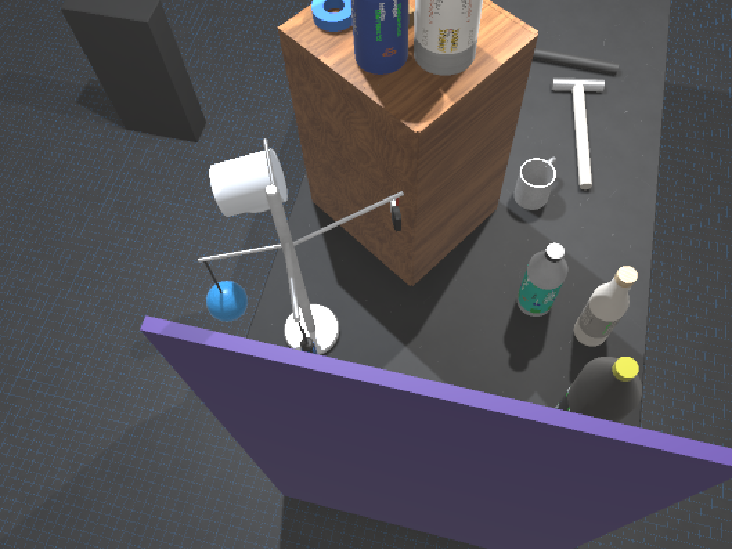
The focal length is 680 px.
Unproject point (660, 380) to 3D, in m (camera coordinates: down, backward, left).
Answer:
(0.326, -2.096, -0.902)

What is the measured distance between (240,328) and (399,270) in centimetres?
105.4

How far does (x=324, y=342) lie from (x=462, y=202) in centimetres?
35.8

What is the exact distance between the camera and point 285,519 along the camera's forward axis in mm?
1956

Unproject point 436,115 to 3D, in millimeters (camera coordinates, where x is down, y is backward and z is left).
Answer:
(-215, -924, -95)

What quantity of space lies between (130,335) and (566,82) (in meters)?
1.545

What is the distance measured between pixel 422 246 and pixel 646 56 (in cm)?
78.9

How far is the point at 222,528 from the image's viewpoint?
1951mm

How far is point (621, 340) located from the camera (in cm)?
125.6

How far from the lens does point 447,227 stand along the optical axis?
49.14 inches

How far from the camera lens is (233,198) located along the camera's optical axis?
98.8 cm

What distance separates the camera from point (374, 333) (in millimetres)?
1282

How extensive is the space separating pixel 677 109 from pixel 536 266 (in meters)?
1.766

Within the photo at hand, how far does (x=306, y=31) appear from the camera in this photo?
1006 millimetres

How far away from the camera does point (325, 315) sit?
1.288 m

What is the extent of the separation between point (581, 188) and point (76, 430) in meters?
1.636

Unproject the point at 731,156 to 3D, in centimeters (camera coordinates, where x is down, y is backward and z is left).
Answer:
(-42.4, -246.3, -131.5)

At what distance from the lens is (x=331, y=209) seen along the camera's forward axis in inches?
53.92
